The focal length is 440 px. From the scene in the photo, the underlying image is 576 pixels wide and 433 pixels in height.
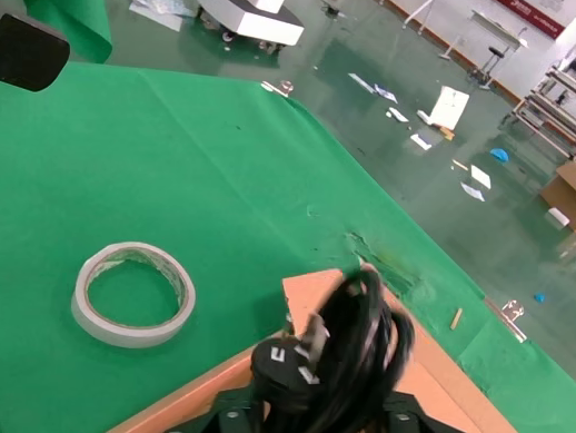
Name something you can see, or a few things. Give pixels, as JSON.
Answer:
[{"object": "cord", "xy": [343, 344]}]

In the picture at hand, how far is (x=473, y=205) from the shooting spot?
2.926 metres

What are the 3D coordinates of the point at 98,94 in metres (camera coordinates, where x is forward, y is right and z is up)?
(0.517, -0.225, 0.145)

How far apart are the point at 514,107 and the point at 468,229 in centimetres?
448.6

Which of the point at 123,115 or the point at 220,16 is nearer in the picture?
the point at 123,115

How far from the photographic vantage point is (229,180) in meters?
0.522

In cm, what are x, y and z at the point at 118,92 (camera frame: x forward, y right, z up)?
(54.0, -21.0, 15.3)

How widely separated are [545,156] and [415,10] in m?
3.180

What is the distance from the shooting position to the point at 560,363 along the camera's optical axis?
2059 millimetres

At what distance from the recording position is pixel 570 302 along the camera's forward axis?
2.617m

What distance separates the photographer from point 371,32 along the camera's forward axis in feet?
17.190

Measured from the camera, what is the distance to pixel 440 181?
2.956 m

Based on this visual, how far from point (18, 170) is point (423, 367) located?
0.428m

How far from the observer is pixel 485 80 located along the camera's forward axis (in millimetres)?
6430

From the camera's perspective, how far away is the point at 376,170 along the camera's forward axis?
2599 mm

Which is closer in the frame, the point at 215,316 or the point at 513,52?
the point at 215,316

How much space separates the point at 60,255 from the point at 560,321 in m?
2.693

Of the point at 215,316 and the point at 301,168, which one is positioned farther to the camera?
the point at 301,168
